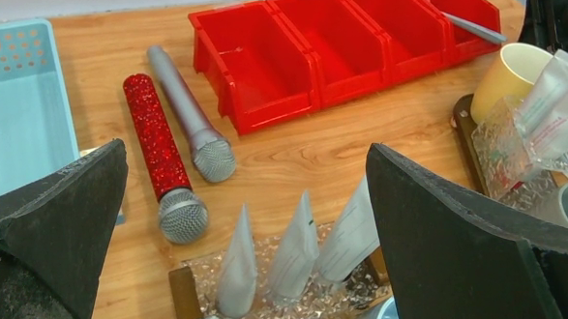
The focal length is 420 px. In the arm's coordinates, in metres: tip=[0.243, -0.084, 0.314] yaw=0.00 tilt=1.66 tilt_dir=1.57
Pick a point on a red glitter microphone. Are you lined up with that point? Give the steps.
Red glitter microphone: at (181, 214)
Spot straight below the gripper: below the picture
Gap right in the picture ~ -0.041 m
Gap up in the picture ~ 0.114 m
Picture right, in the arm's axes = (cos(yaw), sin(yaw)) = (cos(0.00), sin(0.00)) = (1.000, 0.000)
Picture up, in the arm's axes = (-sin(yaw), cos(yaw)) = (0.000, 1.000)
Move = gap right * picture right + gap up * picture up = -0.041 * (1.000, 0.000) + 0.114 * (0.000, 1.000) = (-0.041, 0.114) m
Target = tip + move = (0.243, -0.084) + (-0.041, 0.114) = (0.202, 0.030) m
Distance to move = sqrt((-0.041)**2 + 0.114**2) = 0.121 m
Lined up (within 0.02 m)? 0.121 >= 0.02, so no
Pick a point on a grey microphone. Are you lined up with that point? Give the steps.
Grey microphone: at (213, 156)
Spot straight below the gripper: below the picture
Gap right in the picture ~ -0.014 m
Gap up in the picture ~ 0.189 m
Picture right, in the arm's axes = (cos(yaw), sin(yaw)) = (cos(0.00), sin(0.00)) = (1.000, 0.000)
Picture up, in the arm's axes = (-sin(yaw), cos(yaw)) = (0.000, 1.000)
Move = gap right * picture right + gap up * picture up = -0.014 * (1.000, 0.000) + 0.189 * (0.000, 1.000) = (-0.014, 0.189) m
Target = tip + move = (0.243, -0.084) + (-0.014, 0.189) = (0.229, 0.105) m
Distance to move = sqrt((-0.014)**2 + 0.189**2) = 0.190 m
Lined up (within 0.02 m)? 0.190 >= 0.02, so no
